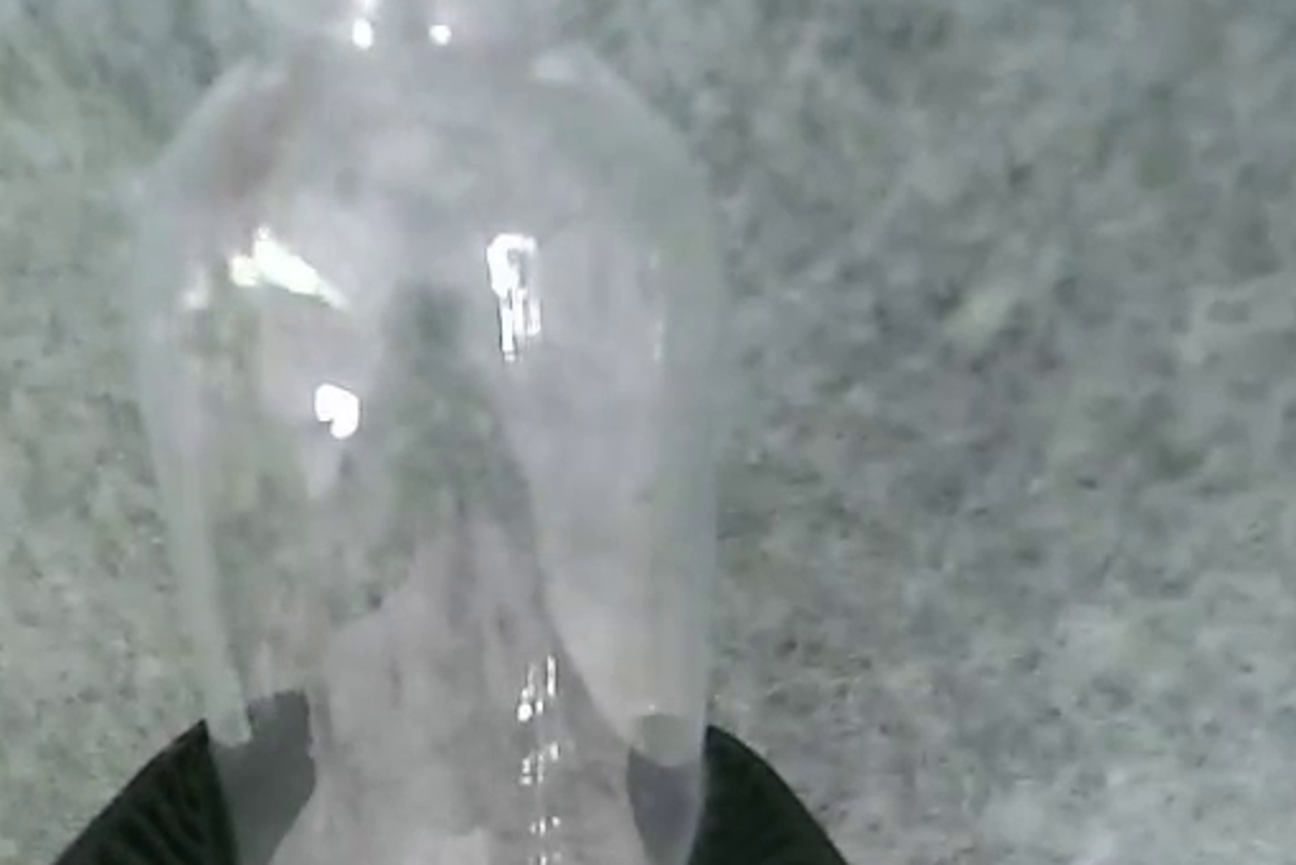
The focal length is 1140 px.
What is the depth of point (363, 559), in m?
0.117
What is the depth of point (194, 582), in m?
0.126
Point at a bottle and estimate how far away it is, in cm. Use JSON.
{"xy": [427, 287], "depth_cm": 10.5}
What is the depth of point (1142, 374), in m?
0.115
